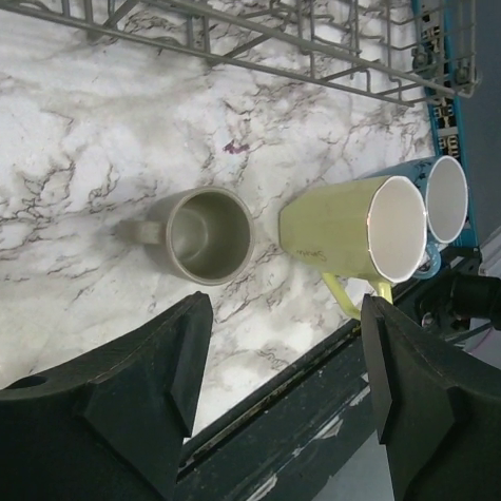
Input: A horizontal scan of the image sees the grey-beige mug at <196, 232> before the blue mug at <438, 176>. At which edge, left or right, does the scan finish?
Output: right
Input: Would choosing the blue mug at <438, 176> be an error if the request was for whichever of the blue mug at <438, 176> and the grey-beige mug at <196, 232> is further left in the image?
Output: yes
